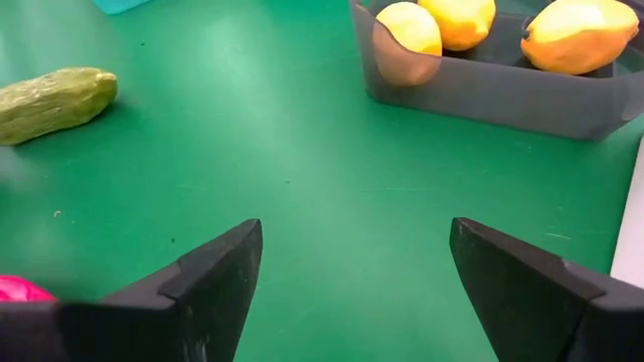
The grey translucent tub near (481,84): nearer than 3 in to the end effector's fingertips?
nope

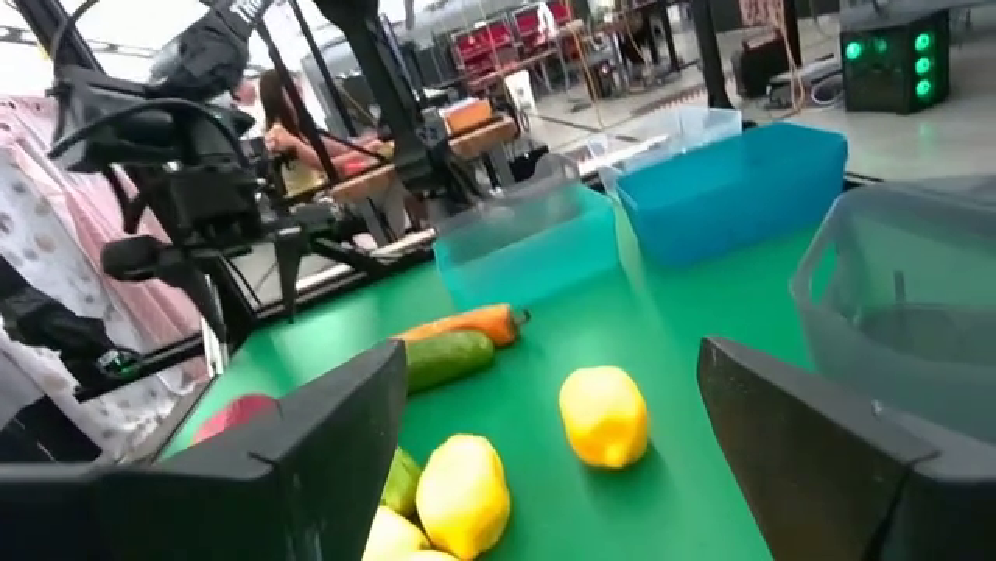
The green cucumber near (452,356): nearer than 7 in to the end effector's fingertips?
nope

